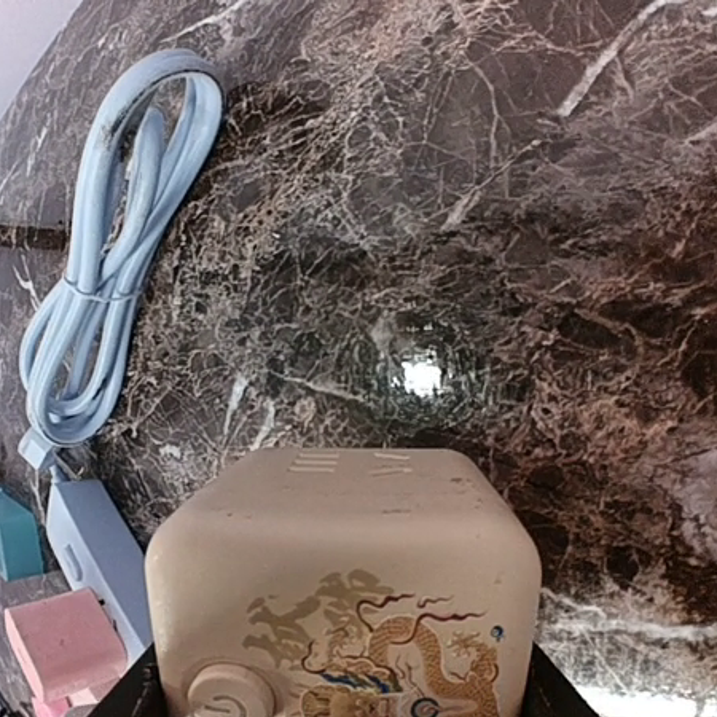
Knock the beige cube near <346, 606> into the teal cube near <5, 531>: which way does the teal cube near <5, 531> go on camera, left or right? left
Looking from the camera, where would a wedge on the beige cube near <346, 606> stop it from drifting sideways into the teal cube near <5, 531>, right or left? left
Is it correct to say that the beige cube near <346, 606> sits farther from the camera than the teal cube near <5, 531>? no
